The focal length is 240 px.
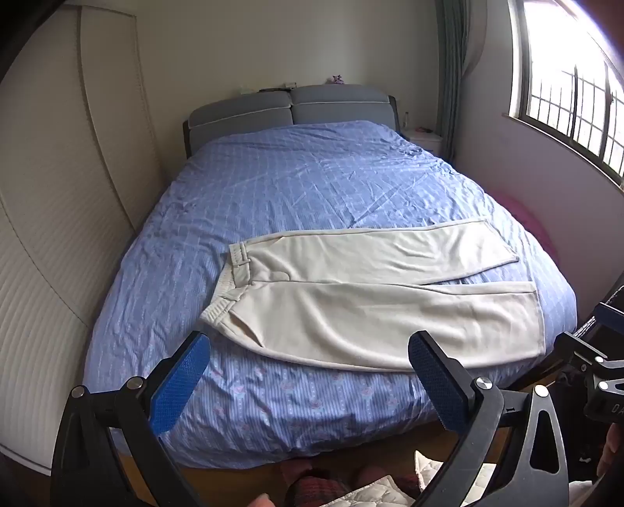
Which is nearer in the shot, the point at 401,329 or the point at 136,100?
the point at 401,329

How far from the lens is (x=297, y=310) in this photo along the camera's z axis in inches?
21.46

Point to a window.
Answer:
(577,78)

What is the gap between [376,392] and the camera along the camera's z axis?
16.58 inches

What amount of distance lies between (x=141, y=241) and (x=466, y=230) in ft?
4.170

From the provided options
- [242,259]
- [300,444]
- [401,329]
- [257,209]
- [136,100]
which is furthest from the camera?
[136,100]

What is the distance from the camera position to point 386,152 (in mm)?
1311

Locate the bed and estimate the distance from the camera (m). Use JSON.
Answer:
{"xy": [304, 187], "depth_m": 0.975}

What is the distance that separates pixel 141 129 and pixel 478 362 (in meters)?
2.655

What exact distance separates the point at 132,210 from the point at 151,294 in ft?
4.514

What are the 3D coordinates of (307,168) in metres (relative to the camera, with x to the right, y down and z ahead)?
(-0.005, -0.469, 1.122)

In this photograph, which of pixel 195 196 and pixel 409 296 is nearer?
pixel 409 296

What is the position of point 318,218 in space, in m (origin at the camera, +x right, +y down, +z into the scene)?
(0.032, -0.153, 0.800)

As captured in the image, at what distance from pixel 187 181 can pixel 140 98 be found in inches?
53.32

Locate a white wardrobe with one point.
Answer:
(58,195)

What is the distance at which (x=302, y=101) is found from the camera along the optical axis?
1.669 metres

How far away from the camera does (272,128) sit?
1.654 metres

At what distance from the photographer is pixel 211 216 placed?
34.53 inches

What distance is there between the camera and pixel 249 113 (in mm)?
1637

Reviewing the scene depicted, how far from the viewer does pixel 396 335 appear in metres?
0.489
